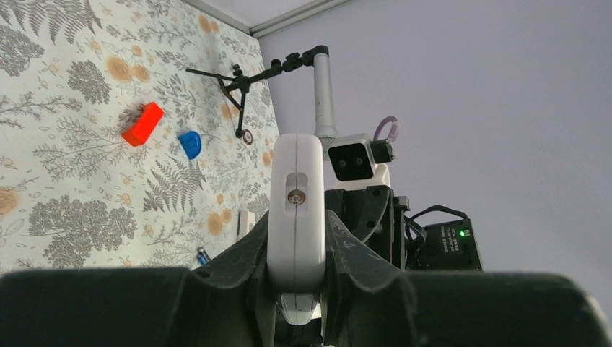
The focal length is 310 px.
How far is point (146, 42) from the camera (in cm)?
54.2
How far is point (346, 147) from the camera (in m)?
0.31
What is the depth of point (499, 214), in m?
0.78
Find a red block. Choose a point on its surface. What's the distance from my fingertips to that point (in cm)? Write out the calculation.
Where the fingertips would meet: pixel (302, 216), depth ≈ 14.9 cm
Red block: pixel (136, 135), depth ≈ 46.2 cm
Forward = object depth - fingertip depth = 46.2 - 14.9 = 31.3 cm
Right of the fingertips ≈ -25.4 cm
Down from the fingertips ≈ -8.0 cm
Total distance = √(forward² + right² + down²) = √(31.3² + (-25.4)² + (-8.0)²) = 41.1 cm
